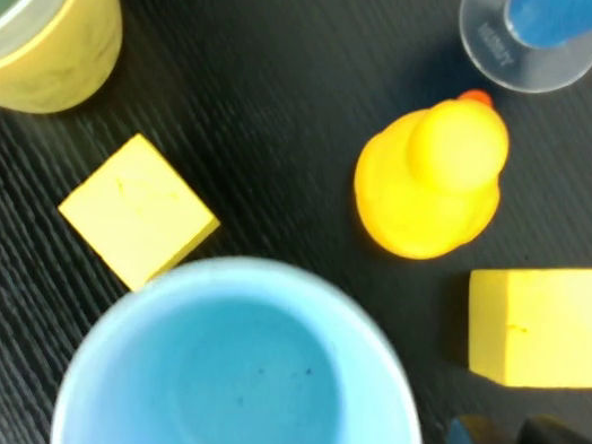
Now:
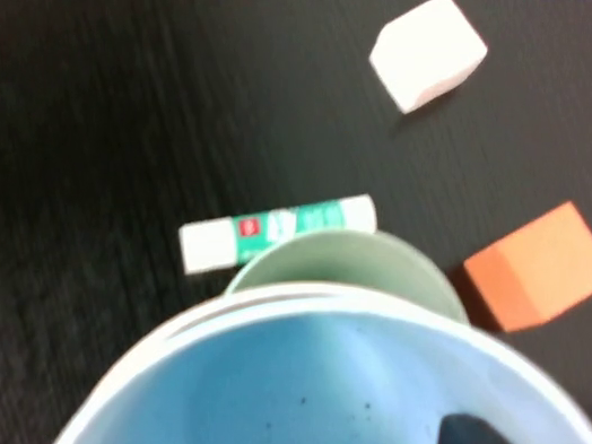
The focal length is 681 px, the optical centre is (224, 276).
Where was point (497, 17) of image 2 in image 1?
out of view
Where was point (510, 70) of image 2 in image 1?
out of view
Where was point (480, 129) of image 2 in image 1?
out of view
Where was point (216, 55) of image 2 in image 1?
out of view
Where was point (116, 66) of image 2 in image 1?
out of view
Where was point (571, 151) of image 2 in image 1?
out of view
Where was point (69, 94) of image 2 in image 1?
out of view
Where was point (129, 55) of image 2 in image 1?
out of view
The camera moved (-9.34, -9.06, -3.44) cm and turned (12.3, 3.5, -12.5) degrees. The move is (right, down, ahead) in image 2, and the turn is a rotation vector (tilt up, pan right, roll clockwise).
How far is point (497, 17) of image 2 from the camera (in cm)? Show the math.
In image 1: out of view, so can't triangulate
Estimated depth ~ 36.4 cm
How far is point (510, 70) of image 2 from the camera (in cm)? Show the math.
In image 1: out of view, so can't triangulate
Estimated depth ~ 35.8 cm
